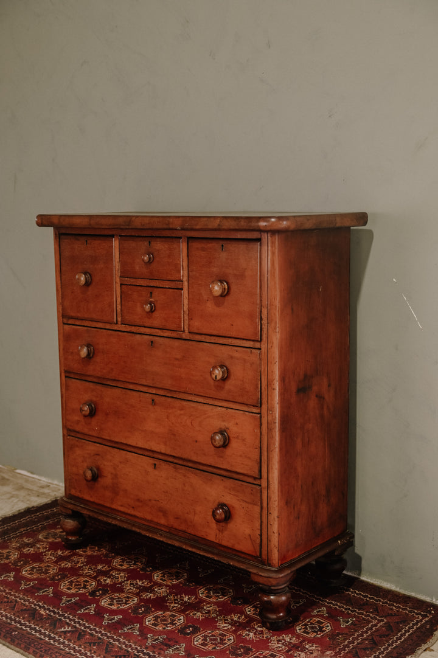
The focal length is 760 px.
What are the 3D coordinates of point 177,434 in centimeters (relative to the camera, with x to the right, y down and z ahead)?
(-14, 36, 255)

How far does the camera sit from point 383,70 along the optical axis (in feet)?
8.27

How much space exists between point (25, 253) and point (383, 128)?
2055 millimetres

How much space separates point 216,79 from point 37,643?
84.1 inches

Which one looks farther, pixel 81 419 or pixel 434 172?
pixel 81 419

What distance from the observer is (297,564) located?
2.40 metres

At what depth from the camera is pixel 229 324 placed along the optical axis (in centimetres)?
235

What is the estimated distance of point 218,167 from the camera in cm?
303

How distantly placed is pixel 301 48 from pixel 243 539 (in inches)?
67.4

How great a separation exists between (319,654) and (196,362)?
3.16ft

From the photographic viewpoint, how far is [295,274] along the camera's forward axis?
2293 mm

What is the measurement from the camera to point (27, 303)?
3.91m

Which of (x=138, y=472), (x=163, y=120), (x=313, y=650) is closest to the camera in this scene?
(x=313, y=650)

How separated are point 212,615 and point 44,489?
1.54 m

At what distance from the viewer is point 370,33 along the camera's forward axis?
2531 mm

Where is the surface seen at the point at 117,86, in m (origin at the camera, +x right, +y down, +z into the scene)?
(-0.45, -1.07, 3.35)

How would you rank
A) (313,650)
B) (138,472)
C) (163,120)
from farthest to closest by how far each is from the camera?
(163,120)
(138,472)
(313,650)

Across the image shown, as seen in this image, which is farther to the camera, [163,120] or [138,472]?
[163,120]

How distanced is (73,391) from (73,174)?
1.19 meters

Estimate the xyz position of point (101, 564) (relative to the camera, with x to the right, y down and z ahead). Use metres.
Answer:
(-0.45, 0.90, 2.89)

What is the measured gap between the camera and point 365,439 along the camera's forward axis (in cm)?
273

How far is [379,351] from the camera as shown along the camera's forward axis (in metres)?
2.66

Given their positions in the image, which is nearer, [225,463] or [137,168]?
[225,463]
